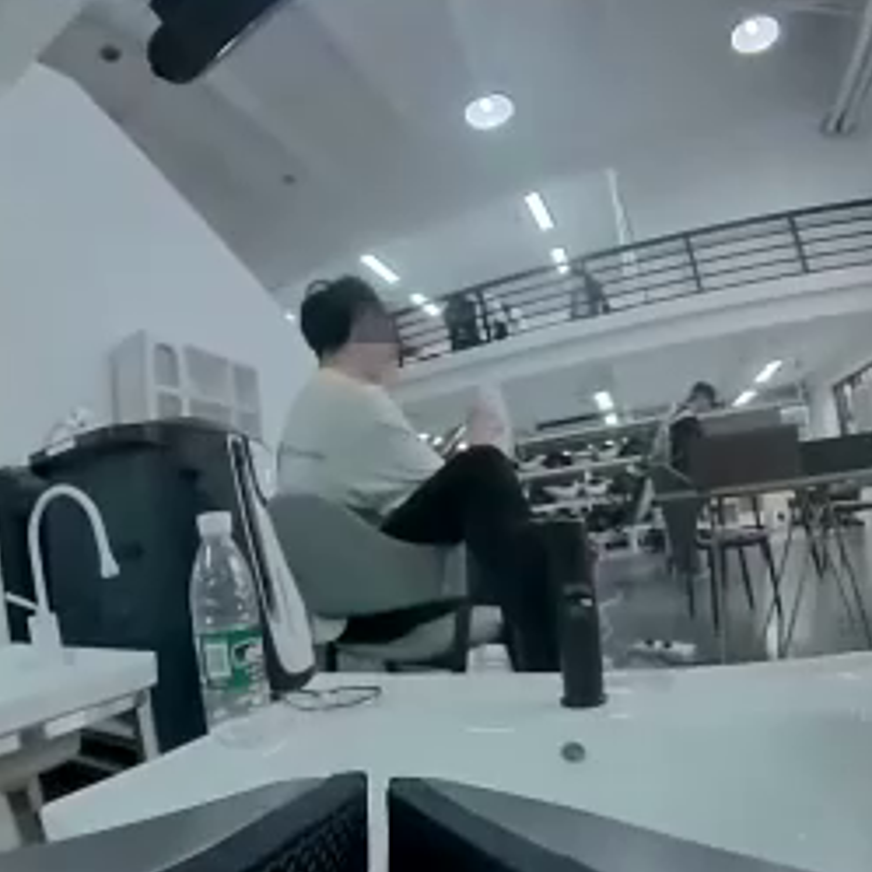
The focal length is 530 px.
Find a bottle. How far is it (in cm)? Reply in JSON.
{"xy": [222, 597], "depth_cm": 46.9}
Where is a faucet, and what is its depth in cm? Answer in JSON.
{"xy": [43, 621], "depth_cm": 92.9}
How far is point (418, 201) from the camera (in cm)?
574.0
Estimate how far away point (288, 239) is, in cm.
621.9
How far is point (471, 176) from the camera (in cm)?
541.4
